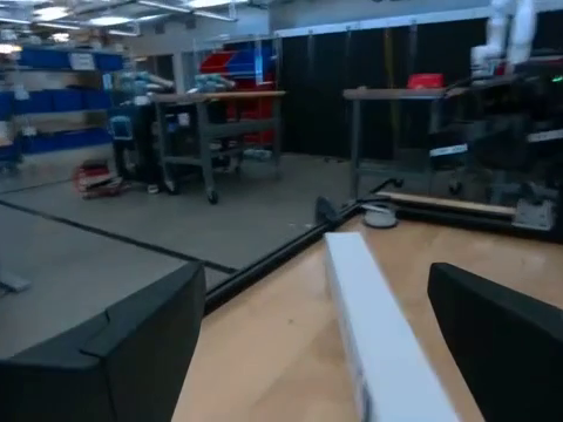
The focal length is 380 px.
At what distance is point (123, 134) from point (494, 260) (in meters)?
3.71

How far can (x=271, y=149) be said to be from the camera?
13.858 ft

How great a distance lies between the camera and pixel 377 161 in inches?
125.87

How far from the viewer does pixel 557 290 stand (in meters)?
0.45

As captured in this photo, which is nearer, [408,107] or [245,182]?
[408,107]

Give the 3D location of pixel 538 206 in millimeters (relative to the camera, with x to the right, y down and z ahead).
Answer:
(453, -7, 653)

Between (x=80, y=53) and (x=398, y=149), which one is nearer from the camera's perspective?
(x=398, y=149)

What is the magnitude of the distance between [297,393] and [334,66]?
4001 millimetres

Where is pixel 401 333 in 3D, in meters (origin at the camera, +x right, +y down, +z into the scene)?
(0.098, 0.100, 0.307)

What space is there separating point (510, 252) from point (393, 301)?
314 millimetres

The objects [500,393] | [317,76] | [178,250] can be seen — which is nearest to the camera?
[500,393]

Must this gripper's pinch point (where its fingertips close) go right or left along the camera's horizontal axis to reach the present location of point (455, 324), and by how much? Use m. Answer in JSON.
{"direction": "right", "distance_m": 0.031}

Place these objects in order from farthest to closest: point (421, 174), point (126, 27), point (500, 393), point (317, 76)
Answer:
point (126, 27) → point (317, 76) → point (421, 174) → point (500, 393)

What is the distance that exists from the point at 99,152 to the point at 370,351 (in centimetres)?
457.2

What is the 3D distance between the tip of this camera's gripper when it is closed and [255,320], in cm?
32.9

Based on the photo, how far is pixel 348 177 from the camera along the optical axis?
12.179 ft

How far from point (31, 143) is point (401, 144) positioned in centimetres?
361.7

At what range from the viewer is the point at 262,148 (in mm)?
4149

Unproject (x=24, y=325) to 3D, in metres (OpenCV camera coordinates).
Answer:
(-1.115, 0.496, 1.648)

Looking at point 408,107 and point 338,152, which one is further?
point 338,152

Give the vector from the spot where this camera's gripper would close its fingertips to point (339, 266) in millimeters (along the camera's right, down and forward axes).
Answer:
(53, 42, 314)

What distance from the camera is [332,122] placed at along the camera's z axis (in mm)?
4105

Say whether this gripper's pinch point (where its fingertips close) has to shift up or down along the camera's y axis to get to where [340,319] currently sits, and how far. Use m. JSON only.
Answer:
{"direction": "down", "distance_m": 0.094}

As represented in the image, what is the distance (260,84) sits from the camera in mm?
4255

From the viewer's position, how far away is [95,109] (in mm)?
4278

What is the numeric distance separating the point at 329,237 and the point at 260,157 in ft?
13.60

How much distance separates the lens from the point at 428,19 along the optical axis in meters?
3.31
